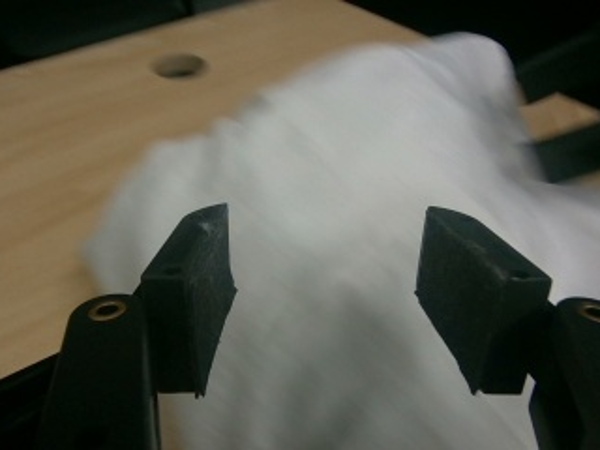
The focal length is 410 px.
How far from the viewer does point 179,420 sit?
0.17m

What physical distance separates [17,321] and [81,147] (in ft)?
0.47

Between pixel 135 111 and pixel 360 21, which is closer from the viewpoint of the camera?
pixel 135 111

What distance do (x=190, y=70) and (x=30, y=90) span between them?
13.8 centimetres

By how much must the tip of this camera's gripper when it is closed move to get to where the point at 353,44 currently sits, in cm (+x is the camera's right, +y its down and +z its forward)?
(5.0, -20.0, 32.1)

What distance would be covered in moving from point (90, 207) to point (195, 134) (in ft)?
0.32

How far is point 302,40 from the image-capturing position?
0.43 m

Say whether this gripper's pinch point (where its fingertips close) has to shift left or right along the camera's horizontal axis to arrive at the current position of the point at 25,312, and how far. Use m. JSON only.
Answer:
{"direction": "left", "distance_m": 0.147}

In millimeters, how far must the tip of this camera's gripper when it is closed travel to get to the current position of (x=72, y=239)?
188

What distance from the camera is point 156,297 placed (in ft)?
0.23

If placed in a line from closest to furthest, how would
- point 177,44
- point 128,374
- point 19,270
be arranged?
point 128,374, point 19,270, point 177,44

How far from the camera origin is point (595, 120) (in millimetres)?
162

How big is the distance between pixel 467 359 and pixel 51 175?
286 millimetres

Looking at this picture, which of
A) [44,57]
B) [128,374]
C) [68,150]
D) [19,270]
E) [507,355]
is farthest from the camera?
[44,57]

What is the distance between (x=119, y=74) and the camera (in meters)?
0.37

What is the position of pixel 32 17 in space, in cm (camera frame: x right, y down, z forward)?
(-55.4, -43.0, 82.2)

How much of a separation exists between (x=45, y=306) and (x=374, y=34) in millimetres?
414

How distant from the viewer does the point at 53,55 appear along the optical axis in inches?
28.66

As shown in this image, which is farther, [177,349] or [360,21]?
[360,21]

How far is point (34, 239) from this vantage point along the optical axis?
23.6 centimetres

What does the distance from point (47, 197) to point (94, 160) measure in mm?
43

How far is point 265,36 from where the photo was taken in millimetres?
436

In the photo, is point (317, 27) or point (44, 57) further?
point (44, 57)

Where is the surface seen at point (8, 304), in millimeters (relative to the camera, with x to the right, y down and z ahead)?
(-151, 41, 205)

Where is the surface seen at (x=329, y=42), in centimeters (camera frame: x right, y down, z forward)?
(3.1, -19.5, 43.4)

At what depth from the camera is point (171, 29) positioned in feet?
1.44

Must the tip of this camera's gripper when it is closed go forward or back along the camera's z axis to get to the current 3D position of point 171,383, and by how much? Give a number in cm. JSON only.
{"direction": "back", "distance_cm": 3.8}
